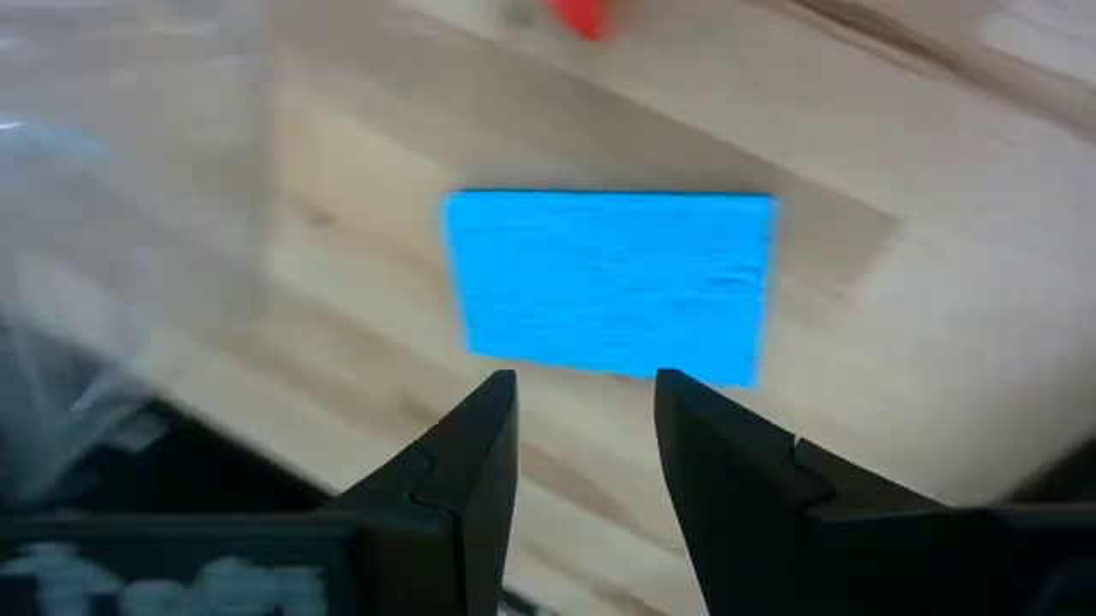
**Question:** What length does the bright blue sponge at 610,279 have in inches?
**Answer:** 4.0 in

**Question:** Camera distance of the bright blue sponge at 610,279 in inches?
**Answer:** 7.2 in

